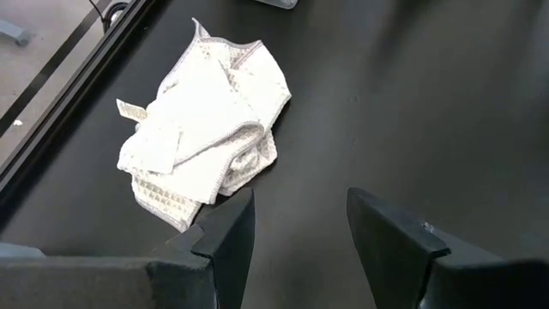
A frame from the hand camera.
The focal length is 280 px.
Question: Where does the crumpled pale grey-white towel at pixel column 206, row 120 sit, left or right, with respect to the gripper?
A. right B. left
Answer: B. left

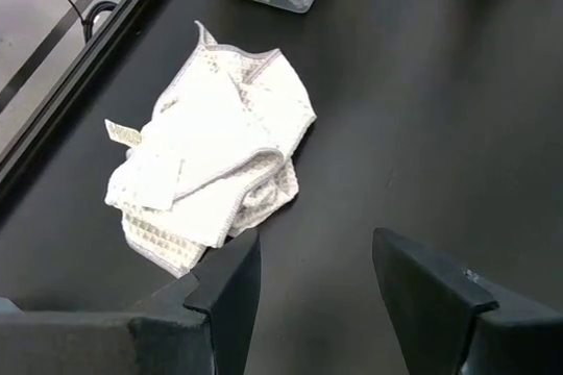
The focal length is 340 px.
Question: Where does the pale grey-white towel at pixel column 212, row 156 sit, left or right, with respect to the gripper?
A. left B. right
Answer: A. left

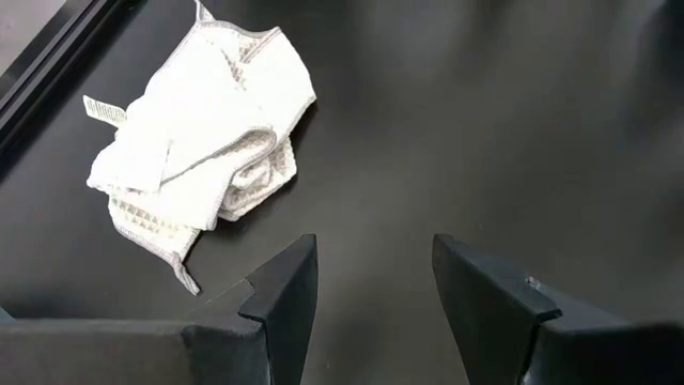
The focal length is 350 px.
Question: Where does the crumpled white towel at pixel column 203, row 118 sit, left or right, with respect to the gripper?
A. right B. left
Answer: B. left

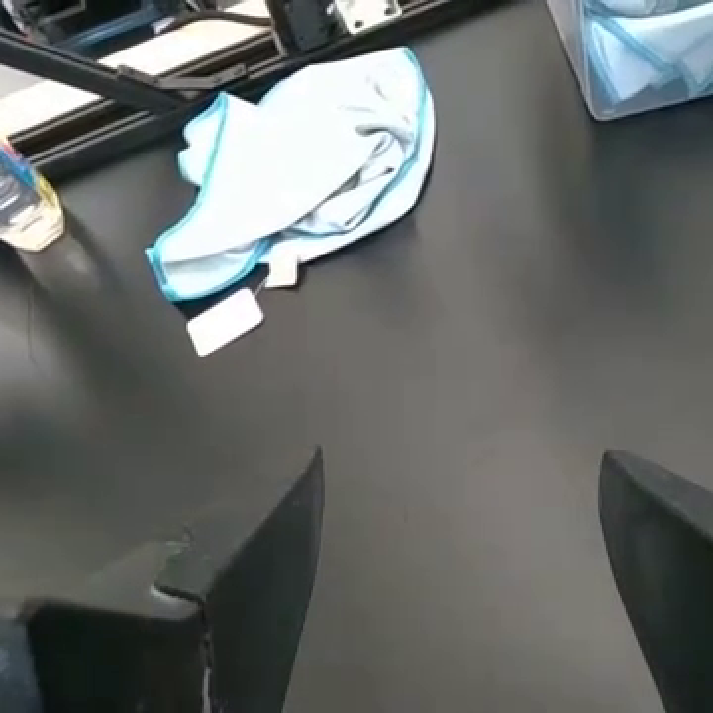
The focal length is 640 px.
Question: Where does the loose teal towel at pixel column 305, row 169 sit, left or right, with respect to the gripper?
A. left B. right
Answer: A. left

